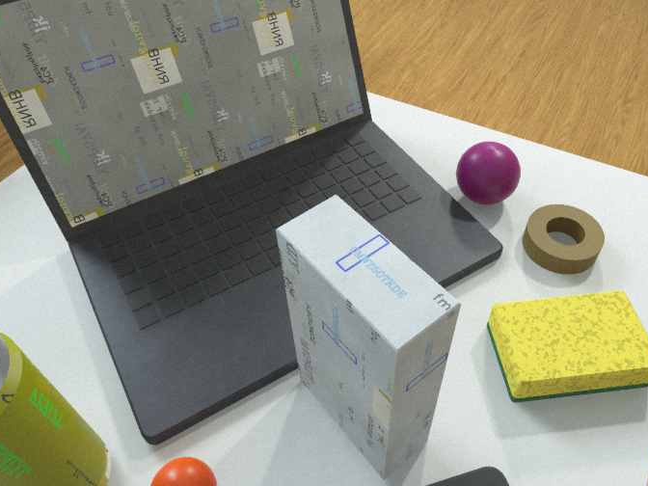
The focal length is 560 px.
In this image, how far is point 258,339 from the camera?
42.0 centimetres

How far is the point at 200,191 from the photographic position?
20.71 inches

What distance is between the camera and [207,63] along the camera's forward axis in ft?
1.61

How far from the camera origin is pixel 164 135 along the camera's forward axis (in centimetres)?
49.8

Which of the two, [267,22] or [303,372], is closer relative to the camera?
[303,372]

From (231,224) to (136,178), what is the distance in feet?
0.30

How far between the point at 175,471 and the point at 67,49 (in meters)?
0.32

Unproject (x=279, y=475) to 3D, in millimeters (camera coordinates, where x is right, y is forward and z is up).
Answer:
(-29, 367, -151)

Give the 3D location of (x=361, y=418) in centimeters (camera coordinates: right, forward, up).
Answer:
(2.2, 33.1, -10.4)

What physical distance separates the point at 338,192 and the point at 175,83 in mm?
169

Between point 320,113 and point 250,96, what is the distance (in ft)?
0.24

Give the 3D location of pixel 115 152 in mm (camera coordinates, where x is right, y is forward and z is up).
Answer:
(-177, 485, 76)

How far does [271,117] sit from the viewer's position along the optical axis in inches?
21.09

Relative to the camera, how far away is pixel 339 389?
336mm

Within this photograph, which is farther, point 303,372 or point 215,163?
point 215,163

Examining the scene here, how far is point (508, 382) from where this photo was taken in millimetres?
391

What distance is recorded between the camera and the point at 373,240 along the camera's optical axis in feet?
0.91

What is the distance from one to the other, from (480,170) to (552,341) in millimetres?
161

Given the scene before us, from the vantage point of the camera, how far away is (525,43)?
2103 mm

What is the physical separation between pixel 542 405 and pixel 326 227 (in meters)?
0.22
